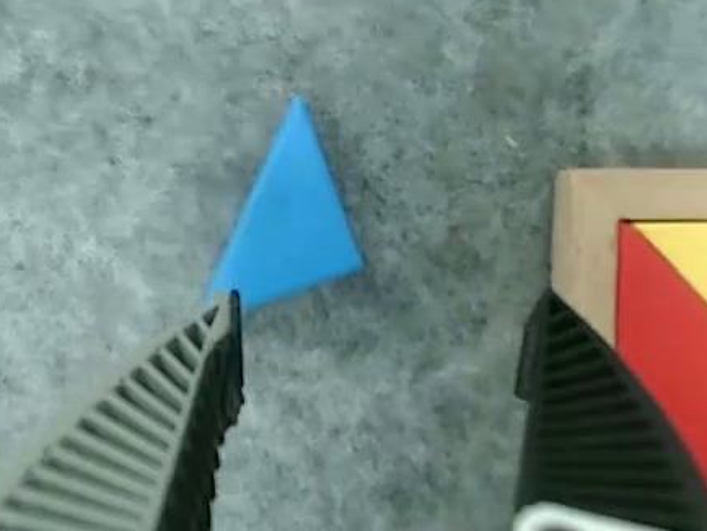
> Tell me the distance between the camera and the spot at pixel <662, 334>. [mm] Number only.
146
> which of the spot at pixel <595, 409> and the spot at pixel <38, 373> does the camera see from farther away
spot at pixel <38, 373>
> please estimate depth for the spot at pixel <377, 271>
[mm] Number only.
150
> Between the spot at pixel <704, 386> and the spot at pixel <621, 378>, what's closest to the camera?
spot at pixel <621, 378>
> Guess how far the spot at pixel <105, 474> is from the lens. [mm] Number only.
87
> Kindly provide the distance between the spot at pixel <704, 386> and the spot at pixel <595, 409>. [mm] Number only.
59
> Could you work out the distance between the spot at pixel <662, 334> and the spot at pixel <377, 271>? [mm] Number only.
56
